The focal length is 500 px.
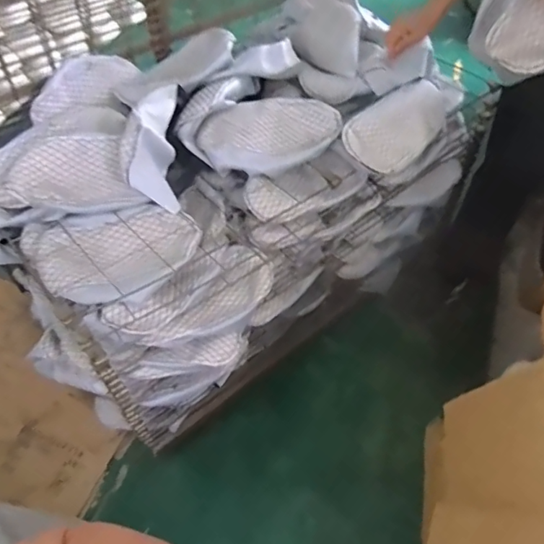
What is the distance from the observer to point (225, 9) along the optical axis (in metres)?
1.365

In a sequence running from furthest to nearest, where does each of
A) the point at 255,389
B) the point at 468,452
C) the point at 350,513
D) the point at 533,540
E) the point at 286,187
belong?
the point at 255,389 → the point at 350,513 → the point at 286,187 → the point at 468,452 → the point at 533,540

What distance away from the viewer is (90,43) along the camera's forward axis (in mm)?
1216

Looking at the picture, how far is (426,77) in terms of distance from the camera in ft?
3.757

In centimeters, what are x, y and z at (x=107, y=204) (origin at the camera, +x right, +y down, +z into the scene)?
(-31.3, -12.7, 98.6)

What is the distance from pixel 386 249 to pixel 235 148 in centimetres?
53.1

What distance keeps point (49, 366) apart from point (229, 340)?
513 millimetres

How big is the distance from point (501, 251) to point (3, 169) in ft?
4.280

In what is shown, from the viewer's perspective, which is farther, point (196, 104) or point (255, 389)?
point (255, 389)

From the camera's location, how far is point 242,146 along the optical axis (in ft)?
3.471

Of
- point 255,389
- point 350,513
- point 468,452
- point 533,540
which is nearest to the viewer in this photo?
point 533,540

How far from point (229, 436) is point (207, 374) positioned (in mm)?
265

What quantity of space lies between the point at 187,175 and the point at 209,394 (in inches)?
21.47

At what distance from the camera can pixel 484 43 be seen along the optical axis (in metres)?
0.927

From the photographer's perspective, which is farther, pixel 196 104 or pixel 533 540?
pixel 196 104

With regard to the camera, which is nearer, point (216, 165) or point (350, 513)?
point (216, 165)

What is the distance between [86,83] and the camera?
1172 mm

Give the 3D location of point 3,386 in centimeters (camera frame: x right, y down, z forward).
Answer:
(-70.8, 30.6, 135.5)

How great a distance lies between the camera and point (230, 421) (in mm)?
1317

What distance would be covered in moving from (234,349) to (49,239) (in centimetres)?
40.8

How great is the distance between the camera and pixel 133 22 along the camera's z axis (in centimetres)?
122.8

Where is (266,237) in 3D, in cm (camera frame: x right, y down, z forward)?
(-0.9, -7.1, 107.9)

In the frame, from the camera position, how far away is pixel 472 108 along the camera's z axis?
4.102 ft
